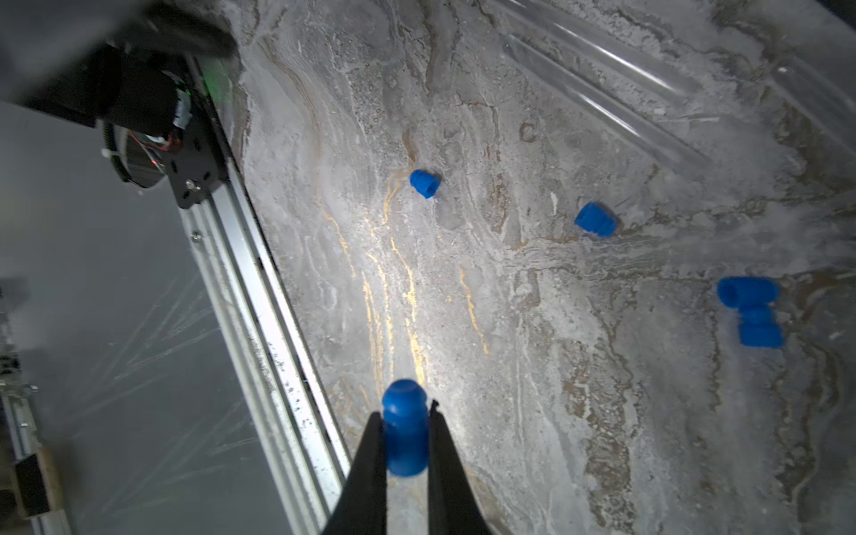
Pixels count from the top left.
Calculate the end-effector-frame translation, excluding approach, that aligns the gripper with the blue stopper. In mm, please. Move 4 millimetres left and 9 millimetres up.
